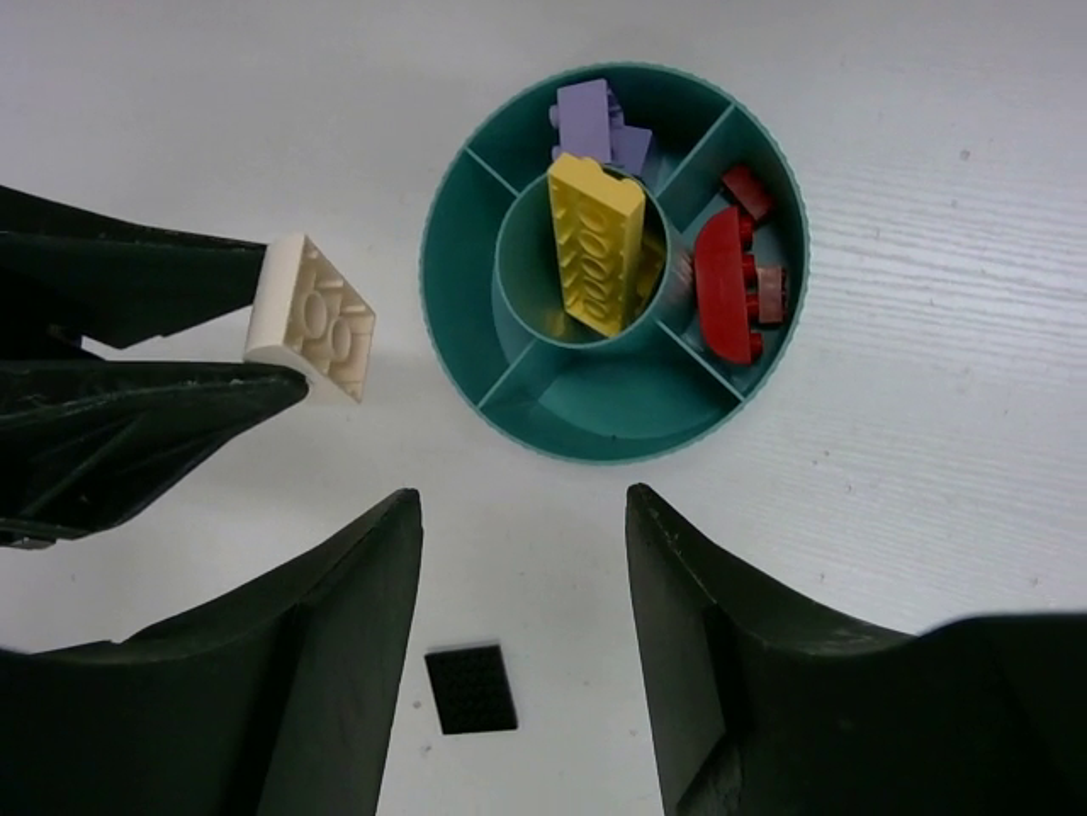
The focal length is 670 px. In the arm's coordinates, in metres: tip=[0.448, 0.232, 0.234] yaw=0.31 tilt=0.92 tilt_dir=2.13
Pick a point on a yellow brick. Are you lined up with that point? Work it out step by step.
Yellow brick: at (595, 238)
Going straight down, the gripper lands at: (625, 465)
Offset right in the picture ≈ -0.004 m
Offset up in the picture ≈ 0.079 m
Picture right, in the arm's axes = (cos(yaw), sin(yaw)) = (cos(0.31), sin(0.31)) = (0.952, 0.305)
Picture up, in the arm's axes = (-sin(yaw), cos(yaw)) = (-0.305, 0.952)
Move = offset right × picture right + offset up × picture up = -0.004 × (0.952, 0.305) + 0.079 × (-0.305, 0.952) = (-0.028, 0.074) m
Target = tip + move = (0.448, 0.232) + (-0.028, 0.074) = (0.420, 0.306) m
Distance to move = √((-0.028)² + 0.074²) = 0.079 m
Lined up (within 0.02 m)? 0.079 ≥ 0.02, so no
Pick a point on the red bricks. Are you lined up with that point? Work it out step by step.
Red bricks: at (729, 281)
Going straight down, the gripper lands at: (625, 465)
Offset right in the picture ≈ 0.037 m
Offset up in the picture ≈ 0.071 m
Picture right, in the arm's axes = (cos(yaw), sin(yaw)) = (cos(0.31), sin(0.31)) = (0.952, 0.305)
Picture up, in the arm's axes = (-sin(yaw), cos(yaw)) = (-0.305, 0.952)
Move = offset right × picture right + offset up × picture up = 0.037 × (0.952, 0.305) + 0.071 × (-0.305, 0.952) = (0.014, 0.079) m
Target = tip + move = (0.448, 0.232) + (0.014, 0.079) = (0.462, 0.311) m
Distance to move = √(0.014² + 0.079²) = 0.080 m
Lined up (within 0.02 m)? 0.080 ≥ 0.02, so no
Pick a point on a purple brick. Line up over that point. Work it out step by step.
Purple brick: at (590, 124)
Going straight down, the gripper lands at: (625, 465)
Offset right in the picture ≈ -0.010 m
Offset up in the picture ≈ 0.127 m
Picture right, in the arm's axes = (cos(yaw), sin(yaw)) = (cos(0.31), sin(0.31)) = (0.952, 0.305)
Picture up, in the arm's axes = (-sin(yaw), cos(yaw)) = (-0.305, 0.952)
Move = offset right × picture right + offset up × picture up = -0.010 × (0.952, 0.305) + 0.127 × (-0.305, 0.952) = (-0.048, 0.118) m
Target = tip + move = (0.448, 0.232) + (-0.048, 0.118) = (0.400, 0.350) m
Distance to move = √((-0.048)² + 0.118²) = 0.127 m
Lined up already (within 0.02 m)? 0.127 ≥ 0.02, so no
